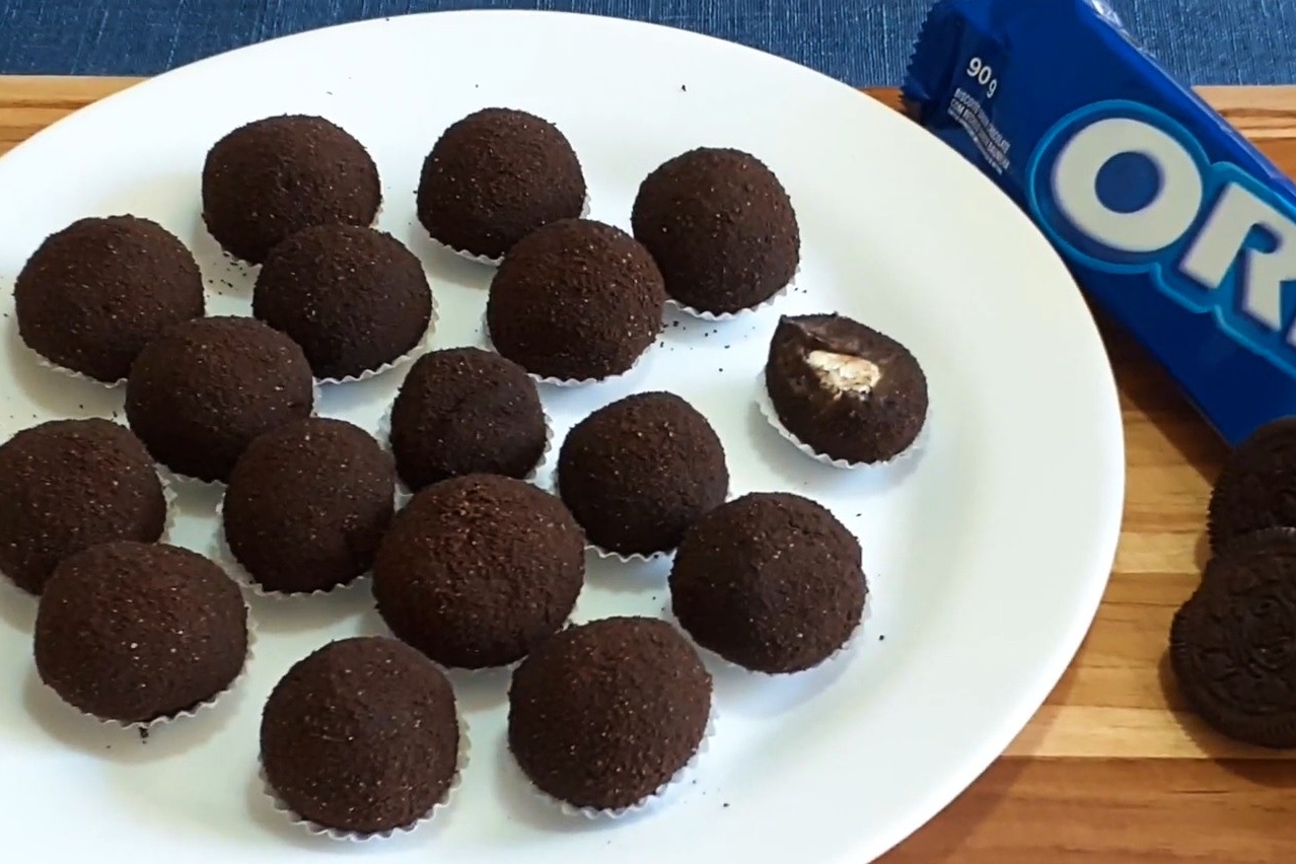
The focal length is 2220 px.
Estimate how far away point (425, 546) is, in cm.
43.7
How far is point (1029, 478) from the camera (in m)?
0.475
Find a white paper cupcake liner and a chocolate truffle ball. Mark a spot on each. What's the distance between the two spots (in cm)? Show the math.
White paper cupcake liner: pixel (380, 833), depth ≈ 42.0 cm
Chocolate truffle ball: pixel (139, 632), depth ≈ 42.1 cm
Offset in the image plane ≈ 6.0 cm
Depth offset = 42.1 - 42.0 = 0.1 cm
Distance = √(offset in the image plane² + depth offset²) = √(6.0² + 0.1²) = 6.0 cm
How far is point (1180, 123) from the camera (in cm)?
49.3
